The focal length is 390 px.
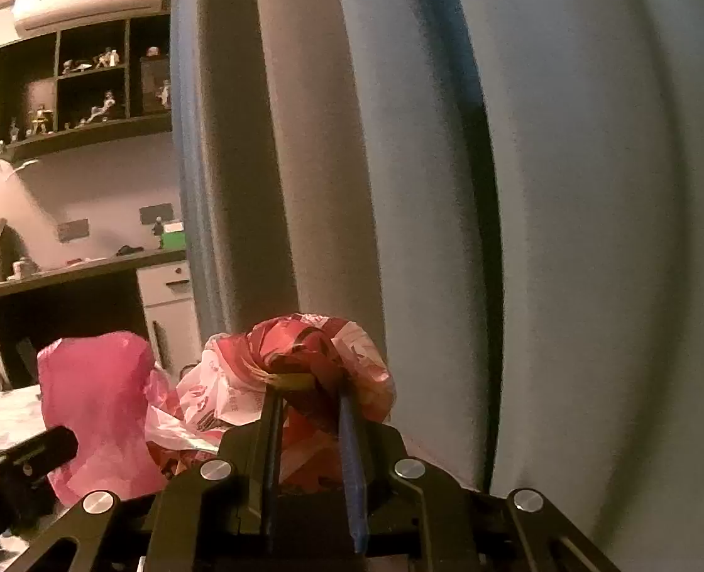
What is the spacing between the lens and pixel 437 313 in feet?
0.914

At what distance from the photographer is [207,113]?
1.338 feet

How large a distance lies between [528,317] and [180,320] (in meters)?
1.399

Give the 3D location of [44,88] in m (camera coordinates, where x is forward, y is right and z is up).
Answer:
(1.311, -1.511, 1.038)

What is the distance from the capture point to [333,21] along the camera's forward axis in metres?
0.309

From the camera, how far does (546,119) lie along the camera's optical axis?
0.164 metres

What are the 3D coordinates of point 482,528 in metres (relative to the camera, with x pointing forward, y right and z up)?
(0.066, 0.029, -0.050)

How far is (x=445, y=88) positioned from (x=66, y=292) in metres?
1.691

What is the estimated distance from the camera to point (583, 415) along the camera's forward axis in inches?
6.52

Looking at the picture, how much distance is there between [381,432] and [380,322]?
0.269 m

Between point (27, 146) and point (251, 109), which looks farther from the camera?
point (27, 146)

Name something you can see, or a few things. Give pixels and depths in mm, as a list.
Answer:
- red-and-white wrapper (306, 356): 117 mm

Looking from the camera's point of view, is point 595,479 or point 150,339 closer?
point 595,479

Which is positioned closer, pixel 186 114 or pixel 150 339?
pixel 186 114

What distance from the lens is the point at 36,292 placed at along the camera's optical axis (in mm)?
1275

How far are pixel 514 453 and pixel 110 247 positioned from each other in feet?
6.611

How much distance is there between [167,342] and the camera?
1.364 m

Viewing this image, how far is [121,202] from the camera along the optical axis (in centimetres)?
170.2
